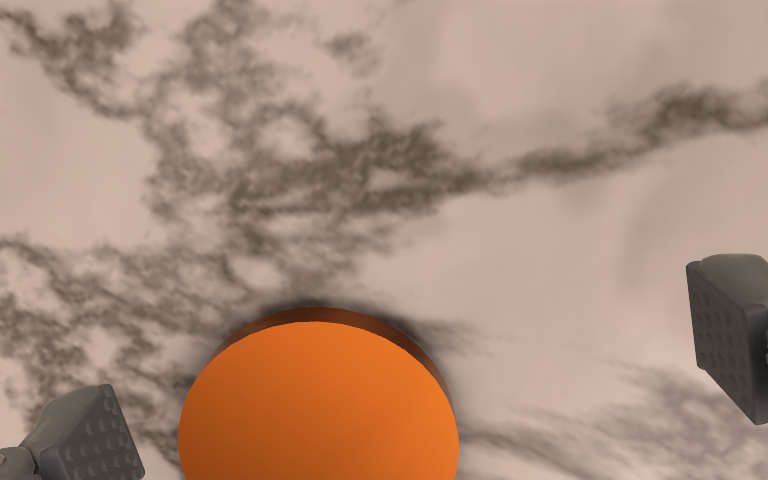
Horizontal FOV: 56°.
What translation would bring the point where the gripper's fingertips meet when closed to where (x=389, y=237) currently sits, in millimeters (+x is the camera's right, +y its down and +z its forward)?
(-2, -28, 50)

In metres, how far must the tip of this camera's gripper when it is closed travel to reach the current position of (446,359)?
0.063

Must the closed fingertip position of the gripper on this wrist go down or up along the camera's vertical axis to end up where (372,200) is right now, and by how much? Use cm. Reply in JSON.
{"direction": "up", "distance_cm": 3.7}

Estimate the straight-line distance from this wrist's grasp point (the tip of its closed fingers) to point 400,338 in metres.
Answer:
0.054

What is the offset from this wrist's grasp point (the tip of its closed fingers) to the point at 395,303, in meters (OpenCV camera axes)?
(0.000, -0.009, 0.056)

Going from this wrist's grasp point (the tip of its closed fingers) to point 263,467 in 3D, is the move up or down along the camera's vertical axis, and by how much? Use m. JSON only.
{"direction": "down", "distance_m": 0.039}

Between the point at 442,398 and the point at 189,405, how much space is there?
71mm

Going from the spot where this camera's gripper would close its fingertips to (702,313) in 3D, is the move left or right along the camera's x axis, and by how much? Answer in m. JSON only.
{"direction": "right", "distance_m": 0.056}

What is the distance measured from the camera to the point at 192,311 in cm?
20.5

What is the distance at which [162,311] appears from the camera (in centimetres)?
20.5

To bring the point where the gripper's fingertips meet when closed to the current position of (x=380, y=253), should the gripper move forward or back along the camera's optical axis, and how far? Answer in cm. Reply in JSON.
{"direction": "forward", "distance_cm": 5.2}

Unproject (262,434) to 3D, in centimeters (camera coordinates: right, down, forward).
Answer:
(-3.4, 5.5, 20.5)

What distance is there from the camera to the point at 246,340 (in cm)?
19.6

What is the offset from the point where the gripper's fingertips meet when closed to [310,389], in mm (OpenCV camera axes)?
(-24, 14, 53)

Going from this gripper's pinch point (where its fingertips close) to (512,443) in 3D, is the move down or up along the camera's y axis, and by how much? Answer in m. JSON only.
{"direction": "down", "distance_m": 0.034}

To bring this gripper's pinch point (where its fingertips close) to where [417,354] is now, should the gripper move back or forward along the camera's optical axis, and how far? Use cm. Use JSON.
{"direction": "forward", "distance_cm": 5.4}

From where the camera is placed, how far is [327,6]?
0.179 metres

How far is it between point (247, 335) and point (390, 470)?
0.057m

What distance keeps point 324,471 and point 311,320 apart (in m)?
0.047

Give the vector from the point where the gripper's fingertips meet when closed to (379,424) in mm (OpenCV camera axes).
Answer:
(-5, 25, 56)
